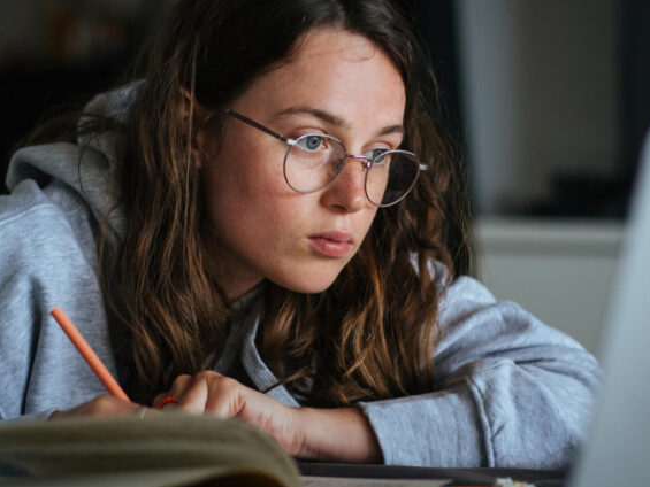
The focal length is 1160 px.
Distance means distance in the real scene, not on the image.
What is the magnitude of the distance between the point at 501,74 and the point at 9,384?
281 centimetres

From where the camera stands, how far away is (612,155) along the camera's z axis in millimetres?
3477

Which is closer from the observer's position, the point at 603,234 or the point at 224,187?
the point at 224,187

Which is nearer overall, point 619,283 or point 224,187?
point 619,283

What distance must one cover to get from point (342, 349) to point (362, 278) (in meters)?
0.12

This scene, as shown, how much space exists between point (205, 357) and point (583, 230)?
2.22 m

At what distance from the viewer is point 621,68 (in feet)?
11.1

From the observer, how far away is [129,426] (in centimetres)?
61

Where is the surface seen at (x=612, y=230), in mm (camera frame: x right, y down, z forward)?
(797, -37, 3250)

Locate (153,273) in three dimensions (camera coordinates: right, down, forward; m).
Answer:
(-0.18, 0.03, 1.24)

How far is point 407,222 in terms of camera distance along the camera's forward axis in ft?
4.79

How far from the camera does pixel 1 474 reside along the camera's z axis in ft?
2.69

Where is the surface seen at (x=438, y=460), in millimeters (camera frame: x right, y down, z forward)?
(97, 186, 999)

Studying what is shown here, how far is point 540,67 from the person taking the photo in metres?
3.64

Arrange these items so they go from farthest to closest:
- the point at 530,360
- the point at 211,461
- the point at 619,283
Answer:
the point at 530,360, the point at 211,461, the point at 619,283

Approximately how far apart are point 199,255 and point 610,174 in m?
2.42

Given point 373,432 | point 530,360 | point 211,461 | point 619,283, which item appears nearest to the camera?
point 619,283

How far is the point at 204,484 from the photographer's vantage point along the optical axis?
624 millimetres

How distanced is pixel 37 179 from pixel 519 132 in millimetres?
2537

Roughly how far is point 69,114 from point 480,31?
8.13ft

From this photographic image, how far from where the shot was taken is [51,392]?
110cm

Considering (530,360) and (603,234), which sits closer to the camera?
(530,360)

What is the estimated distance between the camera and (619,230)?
3.24m
